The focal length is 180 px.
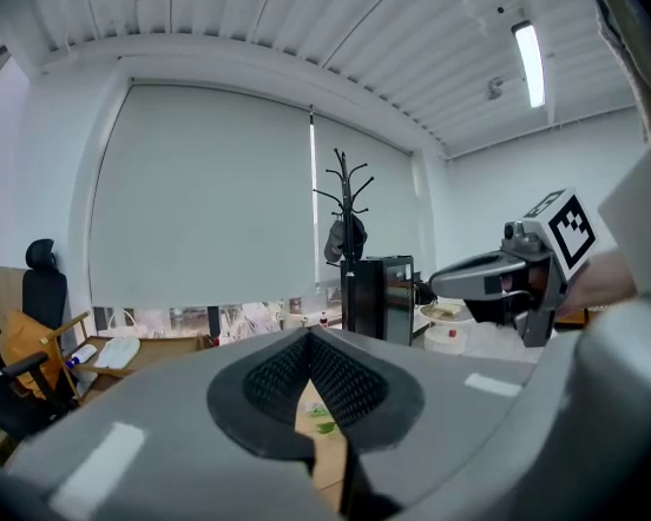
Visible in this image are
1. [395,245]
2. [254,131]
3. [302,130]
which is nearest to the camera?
[254,131]

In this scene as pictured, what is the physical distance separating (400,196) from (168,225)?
2.539m

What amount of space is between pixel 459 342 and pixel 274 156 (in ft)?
8.243

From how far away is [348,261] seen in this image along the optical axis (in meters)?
1.071

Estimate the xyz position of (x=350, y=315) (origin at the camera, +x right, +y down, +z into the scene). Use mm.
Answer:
(156, 337, 1077)

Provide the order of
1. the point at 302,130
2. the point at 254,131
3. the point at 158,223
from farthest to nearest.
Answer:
the point at 302,130, the point at 254,131, the point at 158,223

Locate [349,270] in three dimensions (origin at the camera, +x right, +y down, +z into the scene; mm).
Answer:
(146, 61, 1075)

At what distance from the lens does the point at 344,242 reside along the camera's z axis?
1.067 metres

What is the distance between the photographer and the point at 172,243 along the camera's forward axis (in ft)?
3.122

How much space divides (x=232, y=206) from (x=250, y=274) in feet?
1.699

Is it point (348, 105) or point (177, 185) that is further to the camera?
point (348, 105)

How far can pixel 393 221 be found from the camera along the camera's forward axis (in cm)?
212.5

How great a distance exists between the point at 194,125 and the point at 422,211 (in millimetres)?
2905

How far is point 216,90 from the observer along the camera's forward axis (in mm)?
981

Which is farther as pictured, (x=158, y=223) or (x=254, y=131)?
(x=254, y=131)

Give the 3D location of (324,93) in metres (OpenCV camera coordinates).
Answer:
(0.022, -1.656, 1.342)

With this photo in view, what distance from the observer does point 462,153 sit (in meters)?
2.453

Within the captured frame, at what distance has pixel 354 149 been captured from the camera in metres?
1.786

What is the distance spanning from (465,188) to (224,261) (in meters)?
3.829

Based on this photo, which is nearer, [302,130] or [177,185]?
[177,185]

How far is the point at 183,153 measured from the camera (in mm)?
931

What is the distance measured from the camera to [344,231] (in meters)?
1.057

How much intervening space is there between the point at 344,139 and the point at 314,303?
70.34 inches
